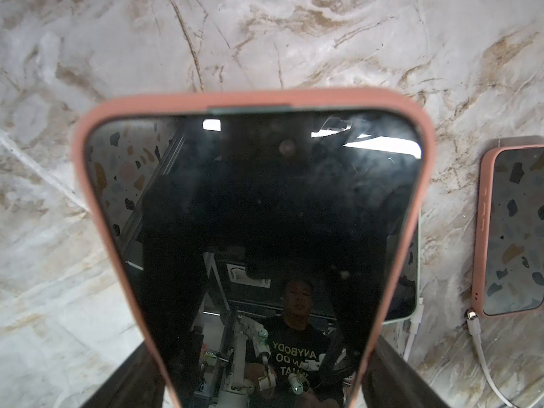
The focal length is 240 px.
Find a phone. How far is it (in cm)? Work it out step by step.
Location: (519, 171)
Endpoints: (509, 313), (522, 146)
Size in the image = √((522 - 509)² + (313 - 146)²) = 168 px
True size ≈ 14.6 cm
Distance from the camera = focal length × true size / size in the image = 240 × 14.6 / 168 = 20.9 cm
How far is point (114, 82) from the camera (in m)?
0.170
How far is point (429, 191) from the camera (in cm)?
21.5
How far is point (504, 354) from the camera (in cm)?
25.1
